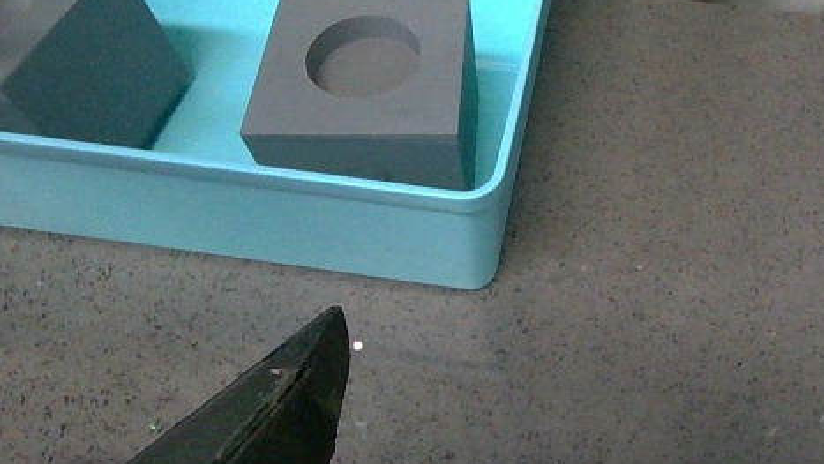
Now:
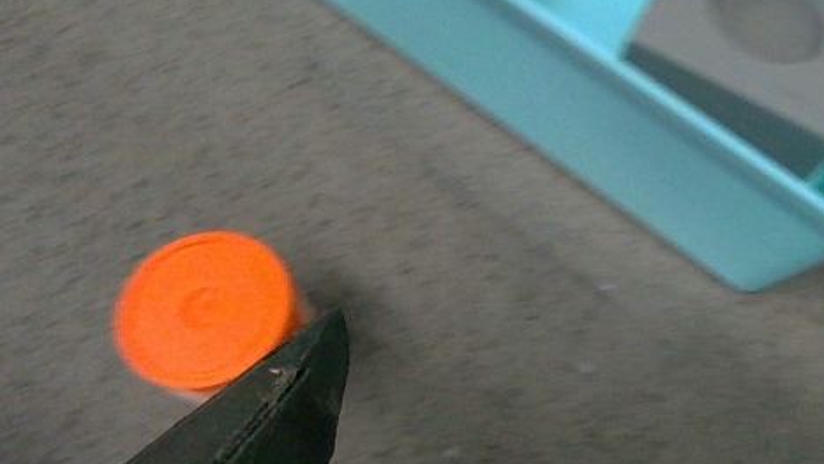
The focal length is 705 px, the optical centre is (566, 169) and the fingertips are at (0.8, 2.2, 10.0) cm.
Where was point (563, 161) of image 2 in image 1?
[275, 260]
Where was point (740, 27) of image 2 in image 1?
[350, 78]
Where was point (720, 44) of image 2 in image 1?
[325, 103]
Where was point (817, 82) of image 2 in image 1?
[420, 92]
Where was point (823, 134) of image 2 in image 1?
[436, 133]
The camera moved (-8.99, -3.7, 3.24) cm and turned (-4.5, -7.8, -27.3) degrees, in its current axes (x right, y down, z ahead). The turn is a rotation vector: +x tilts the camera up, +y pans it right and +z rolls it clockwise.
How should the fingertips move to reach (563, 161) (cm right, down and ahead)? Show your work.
In image 1: (275, 260)
Lens distortion: small
Without the rotation = (275, 260) rotated by (4.5, 7.8, 27.3) degrees = (383, 88)
Disparity in x = 383 - 563 = -180 px
Pixels from centre = 383 - 566 = -183 px
Depth = (focal length × move right - pixels from centre × move ahead) / disparity = (705 × (-8.99) - (-183) × 3.24) / (-180) = (-6337.95 - (-592.92)) / (-180) = -5745.03 / (-180) = 31.9 cm
Right of the camera = (x - centre x) × depth / focal length = (563 - 566) × 31.9 / 705 = -0.1 cm
Down from the camera = (y - centre y) × depth / focal length = (161 - 169) × 31.9 / 705 = -0.4 cm
Offset = (right, down, depth) - fingertips = (-0.1, -0.4, 31.9) - (0.8, 2.2, 10.0) = (-0.9, -2.6, 21.9) cm
Would closing now pinch that exact spot? no
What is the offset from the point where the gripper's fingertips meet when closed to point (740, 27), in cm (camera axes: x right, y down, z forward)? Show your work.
In image 1: (350, 78)
Lens distortion: small
Without the rotation = (350, 78) rotated by (4.5, 7.8, 27.3) degrees = (522, -40)
Disparity in x = 522 - 740 = -218 px
Pixels from centre = 522 - 566 = -44 px
Depth = (focal length × move right - pixels from centre × move ahead) / disparity = (705 × (-8.99) - (-44) × 3.24) / (-218) = (-6337.95 - (-142.56)) / (-218) = -6195.39 / (-218) = 28.4 cm
Right of the camera = (x - centre x) × depth / focal length = (740 - 566) × 28.4 / 705 = 7.0 cm
Down from the camera = (y - centre y) × depth / focal length = (27 - 169) × 28.4 / 705 = -5.7 cm
Offset = (right, down, depth) - fingertips = (7.0, -5.7, 28.4) - (0.8, 2.2, 10.0) = (6.2, -7.9, 18.4) cm
Would closing now pinch that exact spot? no
